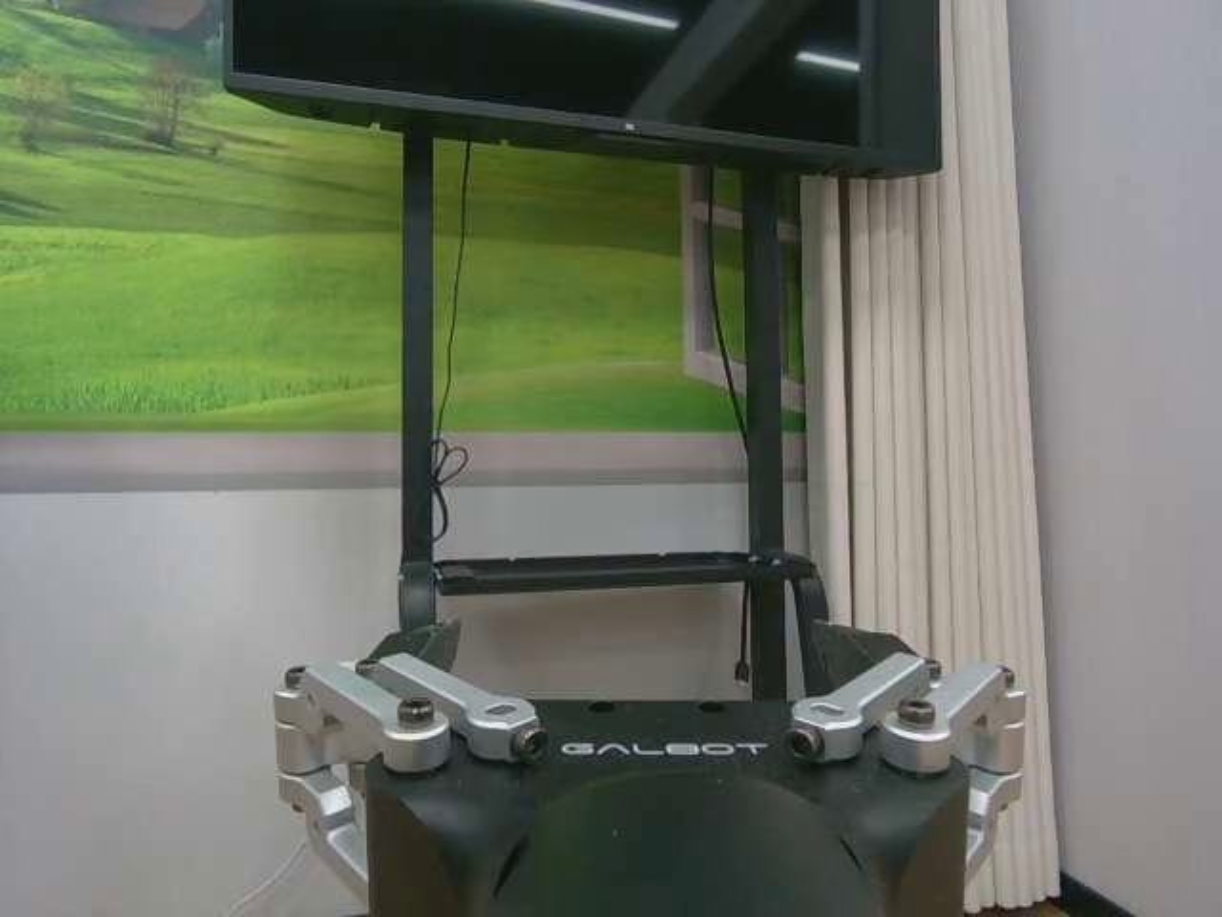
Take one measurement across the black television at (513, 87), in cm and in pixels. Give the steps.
Actual span ≈ 94.6 cm
Opposite edges: (230, 87), (938, 87)
Span in the image = 938 − 230 = 708 px
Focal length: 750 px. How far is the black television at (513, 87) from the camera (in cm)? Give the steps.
Depth = focal length × actual span / span in the image = 750 × 94.6 / 708 = 100.2 cm
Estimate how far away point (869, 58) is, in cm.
105.0
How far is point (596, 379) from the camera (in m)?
1.188
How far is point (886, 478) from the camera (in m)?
1.145
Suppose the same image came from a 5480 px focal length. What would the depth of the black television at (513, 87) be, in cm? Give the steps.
Depth = focal length × actual span / span in the image = 5480 × 94.6 / 708 = 732.2 cm
